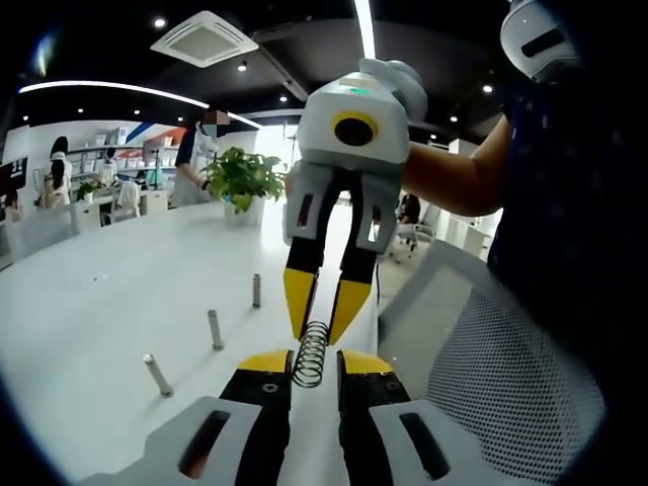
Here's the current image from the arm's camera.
(1) Can you tell how much farther the camera is from the surface at (318, 296) than from the surface at (417, 110) (centimeters)?
Solution: Looks like 29 cm.
(2) What distance separates the surface at (178, 180) from the camera (centimeters)?
Solution: Somewhere near 123 cm.
(3) Is the surface at (483, 181) nearer to the point the photo was taken from than the surface at (251, 249)? Write 1 for yes and 0 for no.
Solution: 1
(4) How far is the surface at (483, 181) located from the surface at (381, 208) (centimeters)?
Solution: Roughly 24 cm.
(5) Quick one: depth of the surface at (493, 313) (centimeters)?
Solution: 16 cm from the camera.
